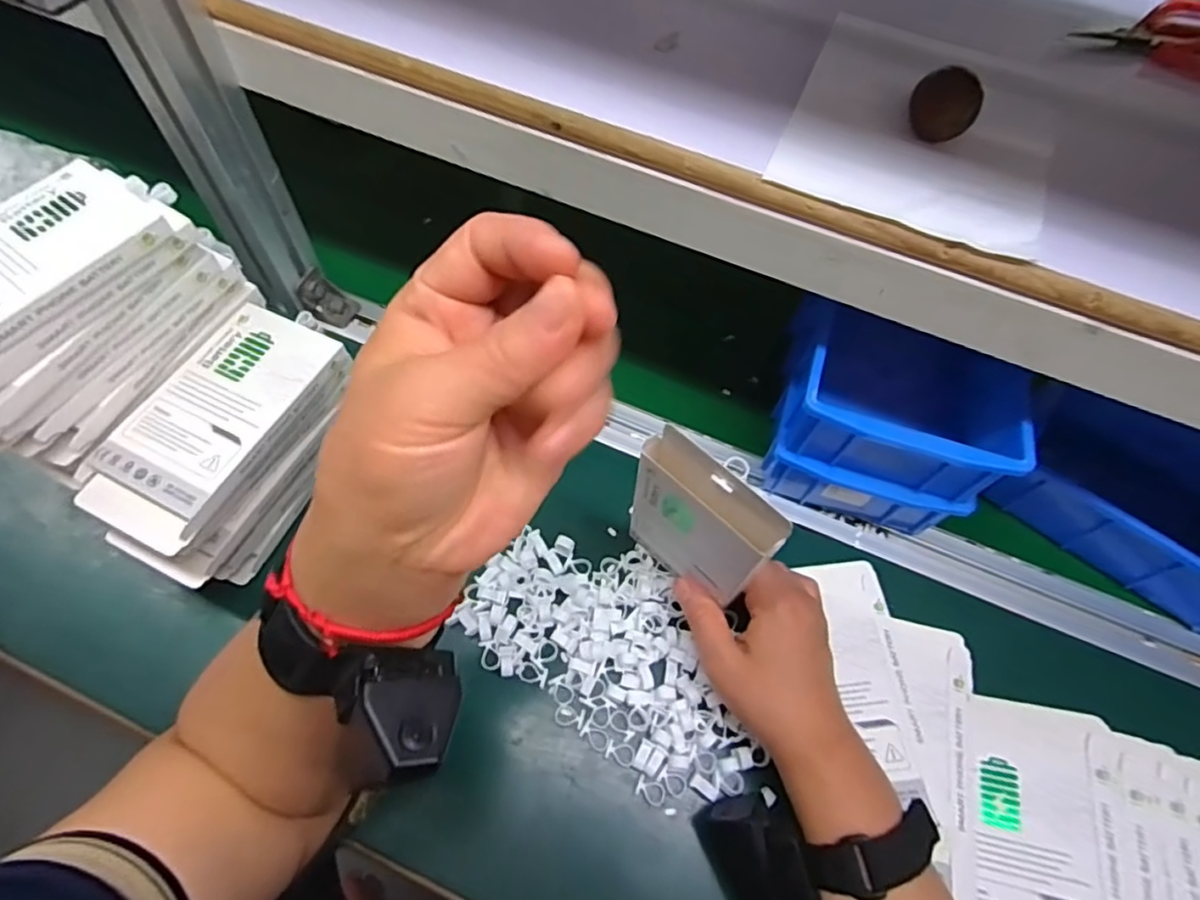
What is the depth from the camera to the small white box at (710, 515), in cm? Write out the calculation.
Edges: (641, 450), (772, 557)
Physical span parallel to the image plane ~ 9.2 cm
Span in the image = sqrt((772 - 641)**2 + (557 - 450)**2) = 169 px
Focal length ~ 640 px
Depth = focal length * physical span / span in the image = 640 * 9.2 / 169 = 34.8 cm
